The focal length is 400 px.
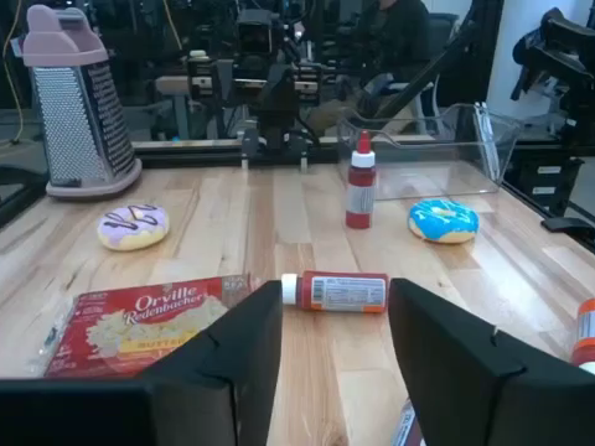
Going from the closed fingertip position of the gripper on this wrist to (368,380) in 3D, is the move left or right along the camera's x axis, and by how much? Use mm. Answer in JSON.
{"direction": "right", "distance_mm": 41}

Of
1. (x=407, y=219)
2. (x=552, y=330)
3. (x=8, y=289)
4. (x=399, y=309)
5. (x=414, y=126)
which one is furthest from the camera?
(x=414, y=126)

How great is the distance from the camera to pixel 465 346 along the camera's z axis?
0.067m

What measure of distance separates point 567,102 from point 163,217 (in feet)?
2.570

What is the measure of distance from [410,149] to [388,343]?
35.0cm

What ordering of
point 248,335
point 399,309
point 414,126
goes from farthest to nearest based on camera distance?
point 414,126 → point 399,309 → point 248,335

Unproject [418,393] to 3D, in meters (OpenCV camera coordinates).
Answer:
(0.026, 0.037, 0.086)

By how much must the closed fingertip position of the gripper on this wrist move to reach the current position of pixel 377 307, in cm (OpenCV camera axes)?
(5.8, 5.4, 24.1)

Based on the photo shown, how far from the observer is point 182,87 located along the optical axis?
1.987 m

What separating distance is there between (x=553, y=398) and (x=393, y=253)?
420mm

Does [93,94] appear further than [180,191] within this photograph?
No

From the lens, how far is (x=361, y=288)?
1.149 ft

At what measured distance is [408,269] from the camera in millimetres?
429

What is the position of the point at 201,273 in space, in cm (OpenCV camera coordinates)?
(-10.2, 5.4, 42.9)

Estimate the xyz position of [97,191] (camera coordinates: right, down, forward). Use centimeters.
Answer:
(-29.4, -4.6, 59.2)

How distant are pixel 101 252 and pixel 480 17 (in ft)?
2.225

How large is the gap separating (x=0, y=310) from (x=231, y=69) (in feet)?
1.232

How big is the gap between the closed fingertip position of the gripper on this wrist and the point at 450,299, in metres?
0.308

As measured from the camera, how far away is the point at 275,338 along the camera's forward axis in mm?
89

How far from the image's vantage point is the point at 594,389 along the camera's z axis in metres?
0.041

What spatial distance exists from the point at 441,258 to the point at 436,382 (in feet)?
1.300

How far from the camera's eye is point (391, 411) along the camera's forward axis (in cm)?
27.2

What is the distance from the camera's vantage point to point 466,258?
0.448 m

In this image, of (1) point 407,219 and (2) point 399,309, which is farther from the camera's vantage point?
(1) point 407,219

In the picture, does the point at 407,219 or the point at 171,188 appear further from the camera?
the point at 171,188

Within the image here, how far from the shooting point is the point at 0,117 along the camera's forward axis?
3962mm

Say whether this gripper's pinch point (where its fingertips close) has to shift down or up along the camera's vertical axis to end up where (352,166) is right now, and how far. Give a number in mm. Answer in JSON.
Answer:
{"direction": "up", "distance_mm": 89}
